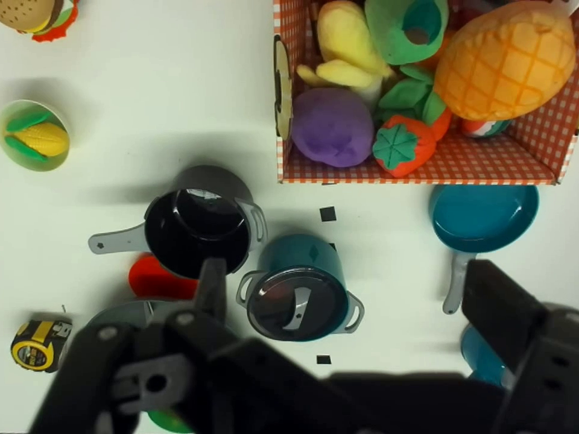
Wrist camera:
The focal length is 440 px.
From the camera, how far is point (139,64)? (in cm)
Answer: Maybe 46.3 cm.
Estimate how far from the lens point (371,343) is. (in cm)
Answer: The camera is 66.2 cm from point (371,343).
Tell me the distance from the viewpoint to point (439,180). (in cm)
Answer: Estimated at 41.6 cm.
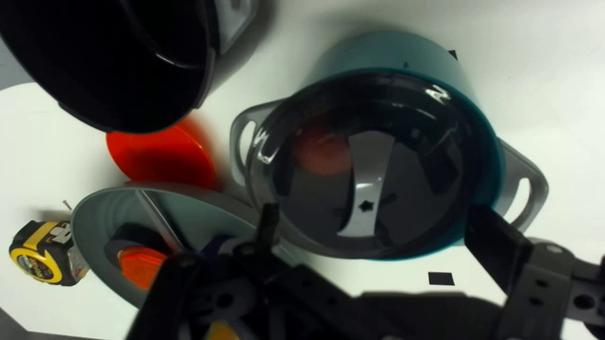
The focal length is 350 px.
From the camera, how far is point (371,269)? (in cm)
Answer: Maybe 33.5 cm.
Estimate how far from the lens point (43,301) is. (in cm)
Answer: The camera is 53.5 cm from point (43,301).
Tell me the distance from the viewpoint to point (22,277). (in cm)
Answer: Estimated at 50.4 cm.
